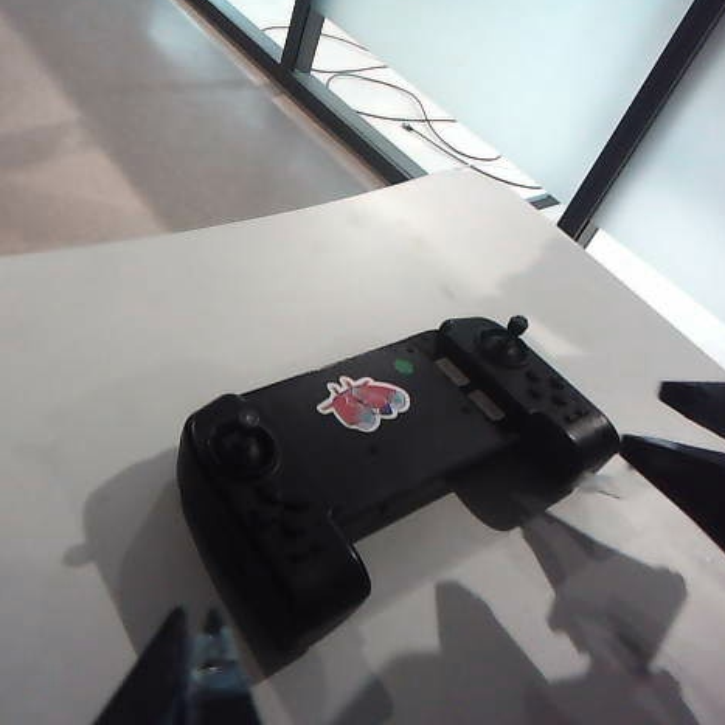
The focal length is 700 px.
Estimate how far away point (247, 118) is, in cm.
203.6
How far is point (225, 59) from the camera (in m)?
2.271
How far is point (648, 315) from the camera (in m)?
0.512
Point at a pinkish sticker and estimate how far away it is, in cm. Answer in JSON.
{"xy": [364, 401], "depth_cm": 34.7}
